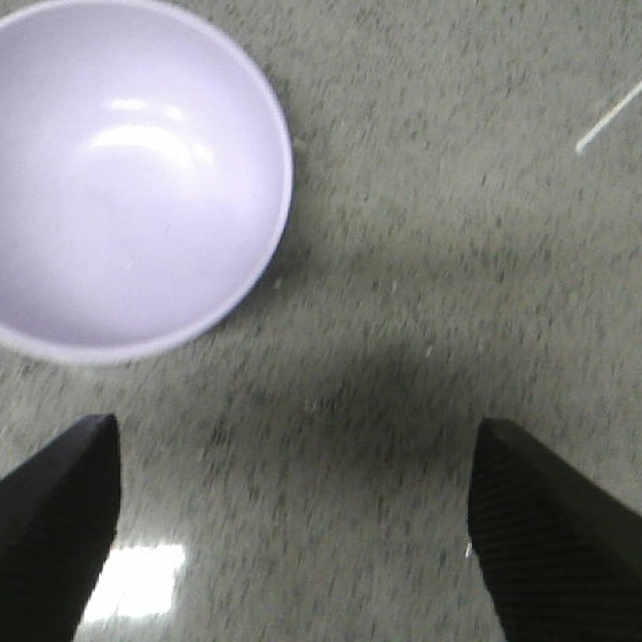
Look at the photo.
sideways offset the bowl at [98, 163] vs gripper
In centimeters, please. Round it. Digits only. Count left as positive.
+8

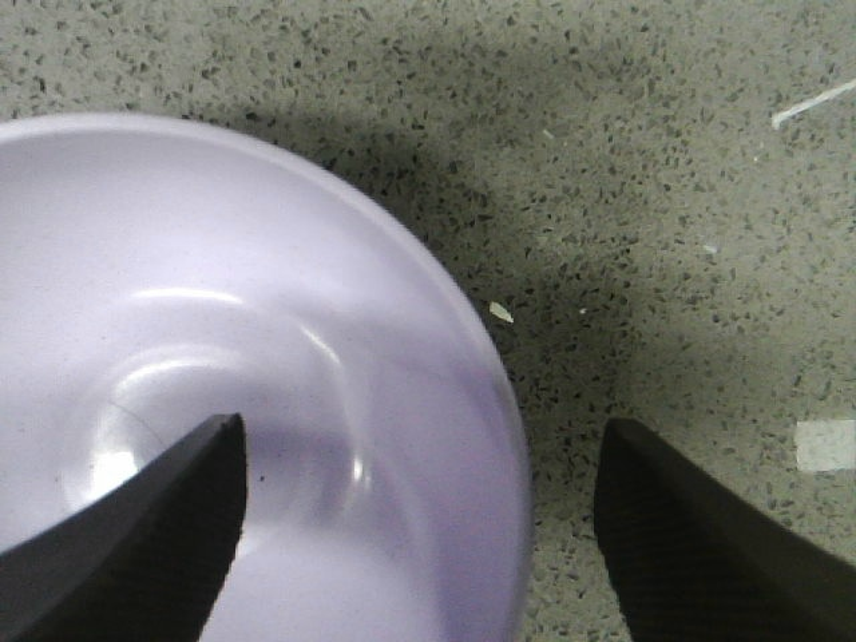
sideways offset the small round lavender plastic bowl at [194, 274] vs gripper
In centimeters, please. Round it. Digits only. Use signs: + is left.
+5

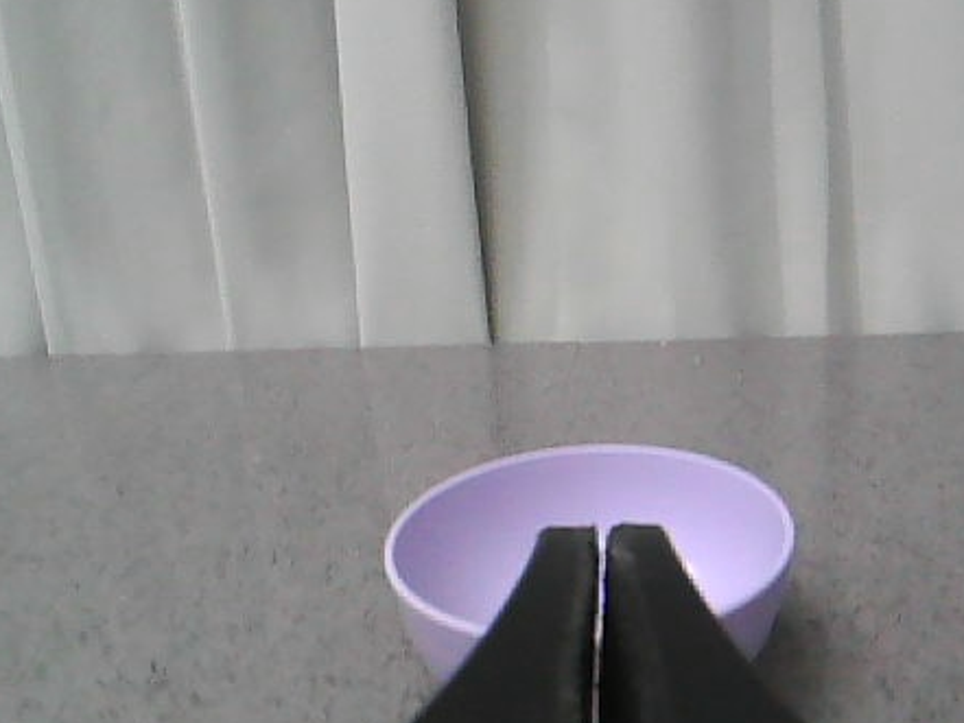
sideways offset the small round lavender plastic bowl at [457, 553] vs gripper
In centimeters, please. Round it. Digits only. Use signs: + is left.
+5

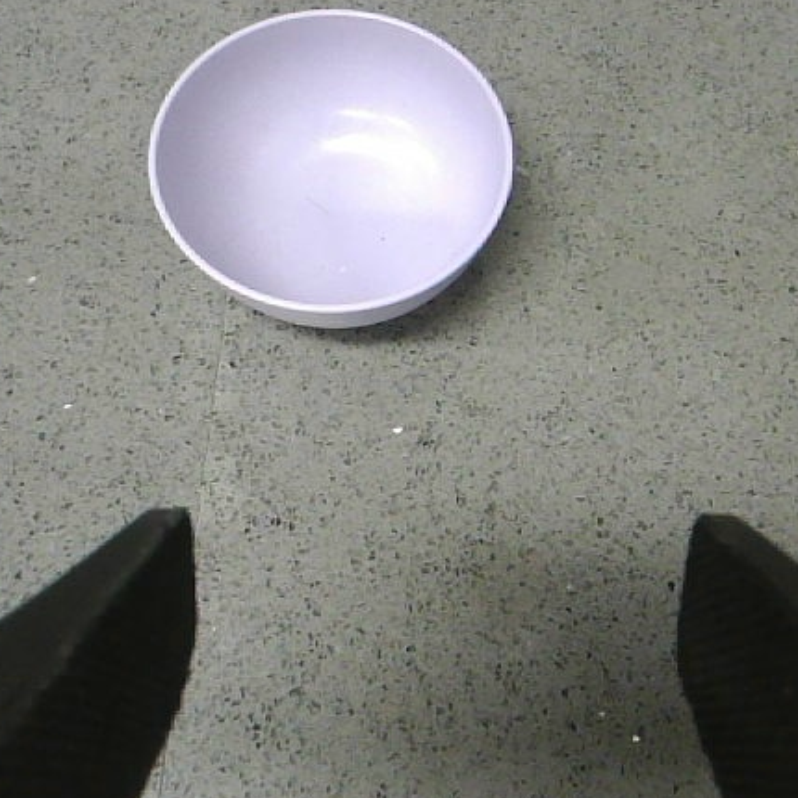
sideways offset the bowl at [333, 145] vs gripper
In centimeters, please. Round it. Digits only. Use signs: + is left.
+4

